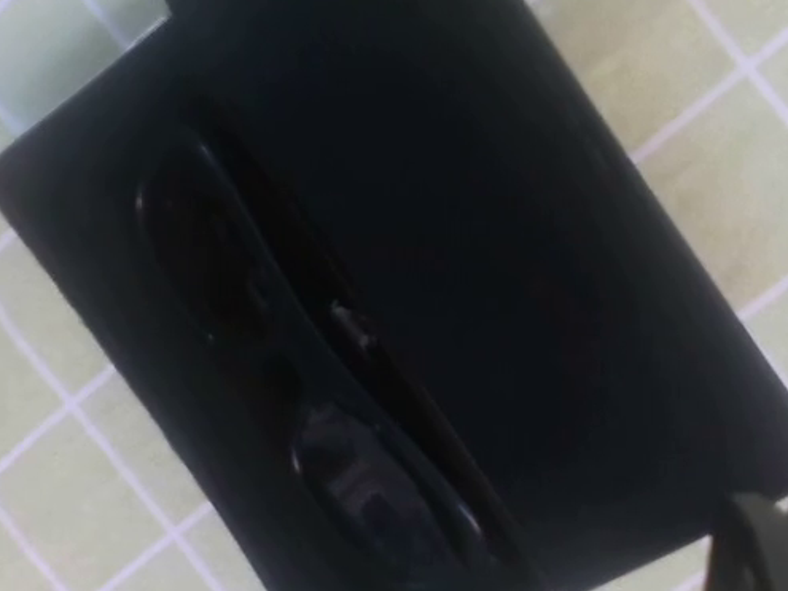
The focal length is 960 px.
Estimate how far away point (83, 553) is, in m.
0.291
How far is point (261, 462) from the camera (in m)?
0.244
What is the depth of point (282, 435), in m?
0.242
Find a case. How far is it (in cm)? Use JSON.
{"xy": [548, 311], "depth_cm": 21.1}
